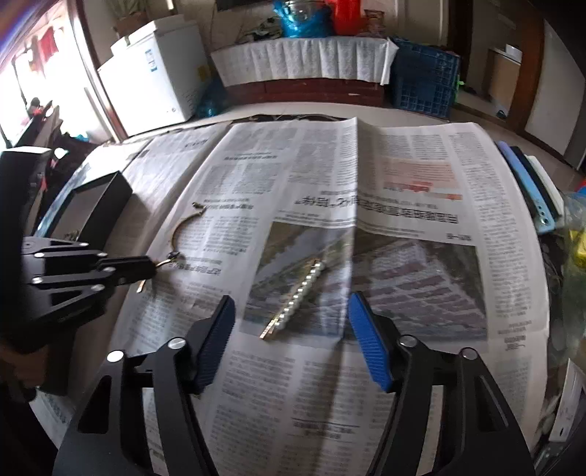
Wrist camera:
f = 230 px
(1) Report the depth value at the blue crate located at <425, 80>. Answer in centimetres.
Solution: About 96.8 cm.
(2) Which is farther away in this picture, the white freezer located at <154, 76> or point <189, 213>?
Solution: The white freezer located at <154, 76> is further away.
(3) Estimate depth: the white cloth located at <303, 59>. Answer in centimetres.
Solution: It's 106.2 cm away.
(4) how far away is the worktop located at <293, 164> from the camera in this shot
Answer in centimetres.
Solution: It's 23.1 cm away.
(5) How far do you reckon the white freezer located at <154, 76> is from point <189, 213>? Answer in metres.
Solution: ~1.686 m
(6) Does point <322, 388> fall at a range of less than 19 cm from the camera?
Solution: yes
